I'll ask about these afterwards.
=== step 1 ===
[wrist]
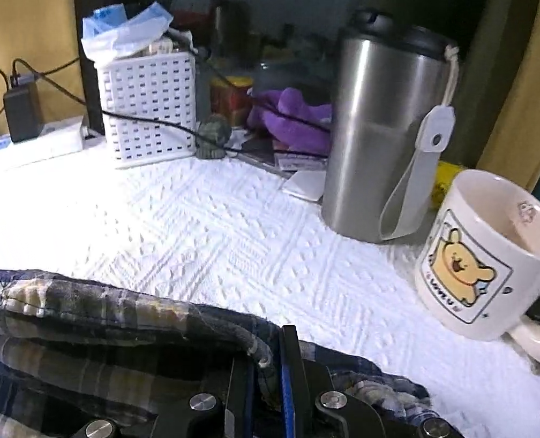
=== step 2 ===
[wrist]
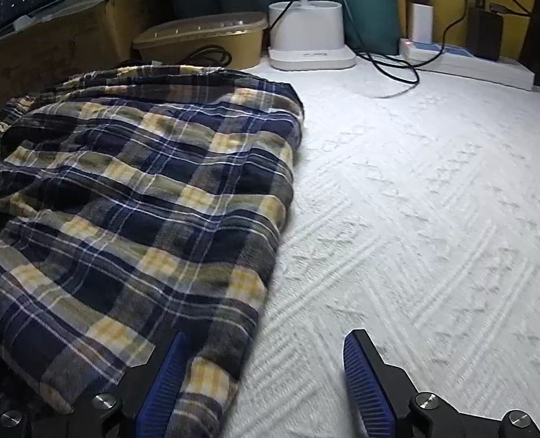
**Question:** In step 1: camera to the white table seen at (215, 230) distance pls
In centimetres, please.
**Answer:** 25.0 centimetres

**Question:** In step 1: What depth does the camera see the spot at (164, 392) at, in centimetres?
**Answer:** 9.2 centimetres

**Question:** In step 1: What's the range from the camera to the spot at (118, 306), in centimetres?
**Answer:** 9.1 centimetres

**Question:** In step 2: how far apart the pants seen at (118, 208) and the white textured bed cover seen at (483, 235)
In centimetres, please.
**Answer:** 20.2 centimetres

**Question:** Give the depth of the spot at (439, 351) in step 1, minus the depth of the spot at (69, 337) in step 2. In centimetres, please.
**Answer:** 8.0 centimetres

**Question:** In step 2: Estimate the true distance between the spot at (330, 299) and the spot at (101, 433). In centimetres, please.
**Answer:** 11.3 centimetres

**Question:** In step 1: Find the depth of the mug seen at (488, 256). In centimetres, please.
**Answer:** 15.8 centimetres

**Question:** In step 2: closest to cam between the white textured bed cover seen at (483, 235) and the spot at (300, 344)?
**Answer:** The spot at (300, 344)

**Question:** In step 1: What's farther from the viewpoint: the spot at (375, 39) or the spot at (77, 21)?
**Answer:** The spot at (77, 21)

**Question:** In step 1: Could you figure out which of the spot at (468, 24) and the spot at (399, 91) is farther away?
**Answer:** The spot at (468, 24)

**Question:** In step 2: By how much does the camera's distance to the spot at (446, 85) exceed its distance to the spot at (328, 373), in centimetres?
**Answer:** 19.6 centimetres

